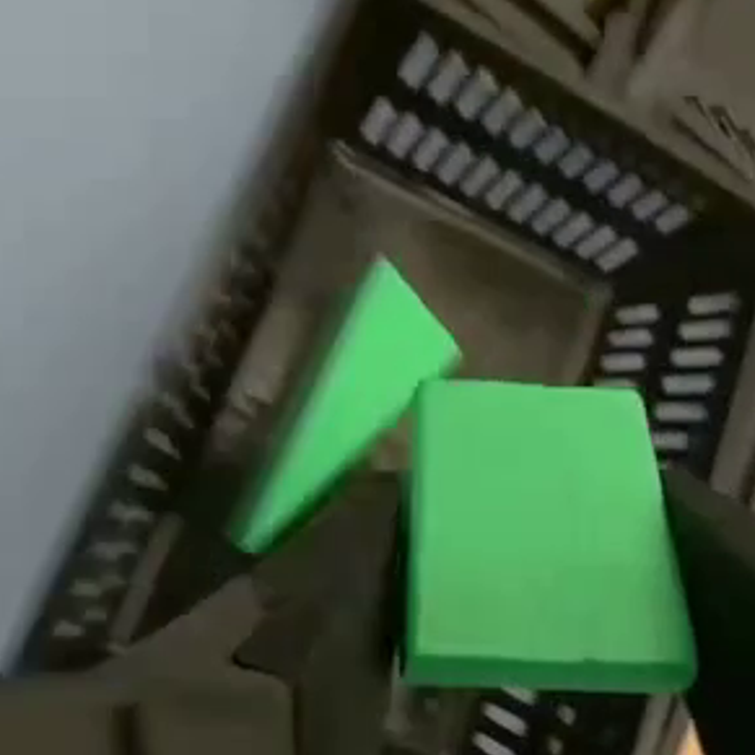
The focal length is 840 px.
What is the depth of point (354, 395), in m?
0.175
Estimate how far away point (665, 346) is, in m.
0.216
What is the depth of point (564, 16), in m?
0.226
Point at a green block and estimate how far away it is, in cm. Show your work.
Location: (546, 577)
Opposite edges: (412, 532), (668, 540)
Size in pixels = √((668 - 412)² + (540 - 532)²) = 256 px
Actual size ≈ 2.9 cm
Depth = focal length · actual size / size in pixels = 840 · 2.9 / 256 = 9.5 cm
